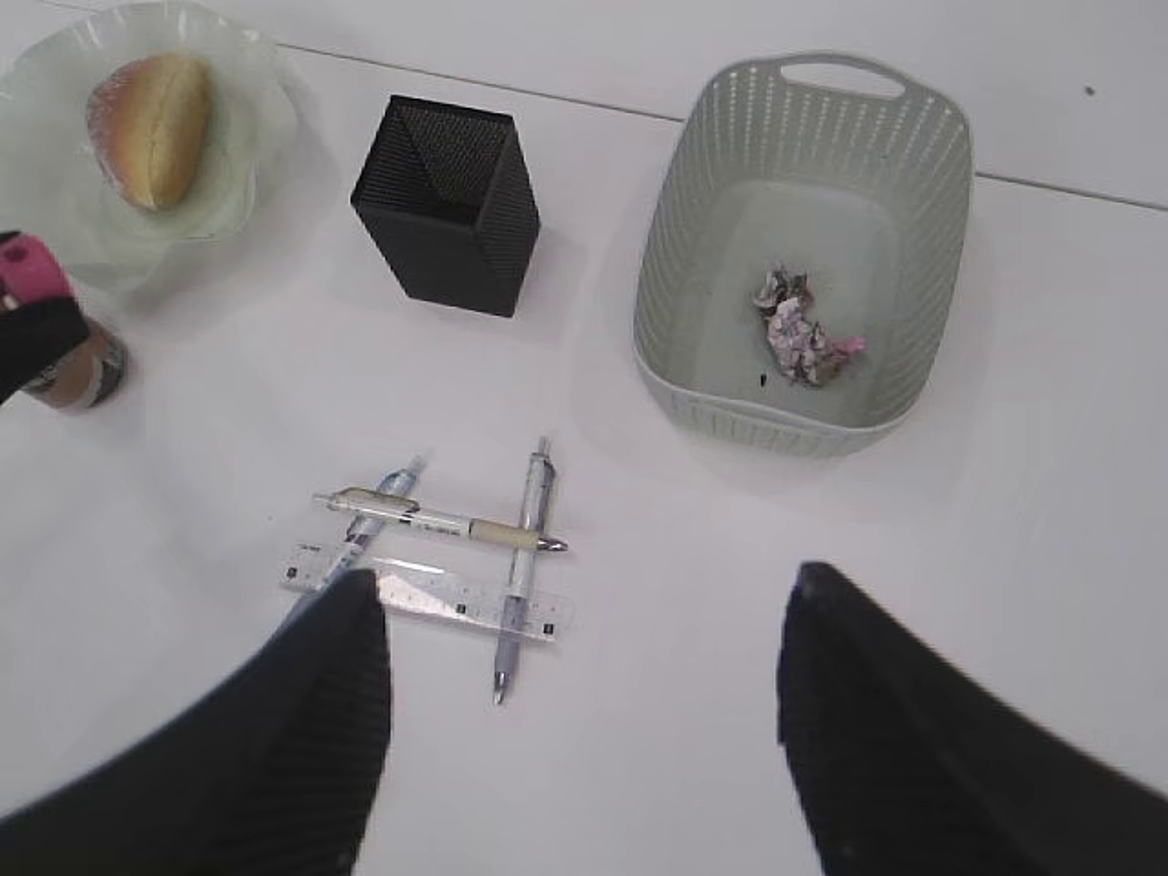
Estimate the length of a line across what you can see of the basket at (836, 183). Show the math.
True size ~ 16.0 cm
Opposite edges: (655, 215), (953, 287)
Size in pixels = sqrt((953 - 655)**2 + (287 - 215)**2) = 307 px
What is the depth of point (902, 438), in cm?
51.6
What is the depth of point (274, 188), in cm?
61.6
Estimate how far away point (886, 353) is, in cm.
52.4
